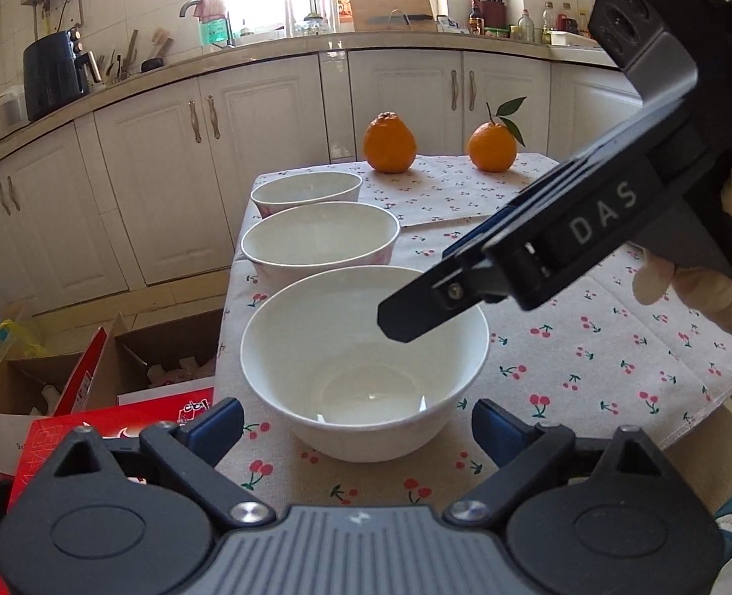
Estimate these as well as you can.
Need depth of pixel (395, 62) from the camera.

That's 100cm.

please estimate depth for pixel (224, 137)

It's about 103cm away.

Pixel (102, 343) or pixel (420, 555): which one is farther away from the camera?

Pixel (102, 343) is further away.

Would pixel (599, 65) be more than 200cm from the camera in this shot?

No.

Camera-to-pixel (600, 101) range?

90cm, roughly.

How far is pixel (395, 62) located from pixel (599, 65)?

About 66cm apart.

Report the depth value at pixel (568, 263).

8cm, roughly.

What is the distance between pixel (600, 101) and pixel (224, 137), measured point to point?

I get 119cm.

